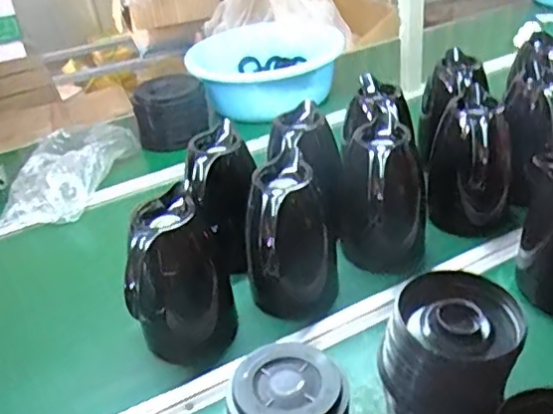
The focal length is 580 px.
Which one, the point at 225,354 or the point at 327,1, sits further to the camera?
the point at 327,1

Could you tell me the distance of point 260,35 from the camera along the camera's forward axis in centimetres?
150.7

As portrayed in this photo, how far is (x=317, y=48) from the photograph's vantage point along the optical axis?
160.3 centimetres

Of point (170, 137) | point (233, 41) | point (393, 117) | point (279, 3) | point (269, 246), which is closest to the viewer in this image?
point (269, 246)

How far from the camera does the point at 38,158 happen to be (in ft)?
3.86

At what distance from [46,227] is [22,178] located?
148 millimetres

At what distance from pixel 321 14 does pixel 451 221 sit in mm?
1378

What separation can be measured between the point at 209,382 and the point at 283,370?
14.7 cm

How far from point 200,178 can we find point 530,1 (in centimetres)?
159.6

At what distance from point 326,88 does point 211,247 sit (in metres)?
0.69

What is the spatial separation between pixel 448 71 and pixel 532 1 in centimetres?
111.2

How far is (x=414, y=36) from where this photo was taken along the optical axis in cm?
136.0

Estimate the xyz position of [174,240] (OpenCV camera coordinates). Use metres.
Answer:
(-0.137, 0.045, 0.780)

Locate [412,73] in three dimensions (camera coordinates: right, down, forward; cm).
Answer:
(32.8, -32.3, 140.3)

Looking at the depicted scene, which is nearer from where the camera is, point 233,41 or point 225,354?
point 225,354

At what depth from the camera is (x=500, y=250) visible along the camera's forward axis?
85.7cm

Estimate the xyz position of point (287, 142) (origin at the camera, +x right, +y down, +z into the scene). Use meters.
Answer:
(0.016, -0.091, 0.823)

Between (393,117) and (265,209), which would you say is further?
(393,117)

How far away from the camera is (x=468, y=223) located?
93.1cm

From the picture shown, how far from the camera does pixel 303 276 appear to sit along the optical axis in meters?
0.84

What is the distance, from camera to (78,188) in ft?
3.49

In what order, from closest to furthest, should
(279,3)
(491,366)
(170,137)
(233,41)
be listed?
(491,366) → (170,137) → (233,41) → (279,3)

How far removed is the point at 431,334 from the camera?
59.3cm
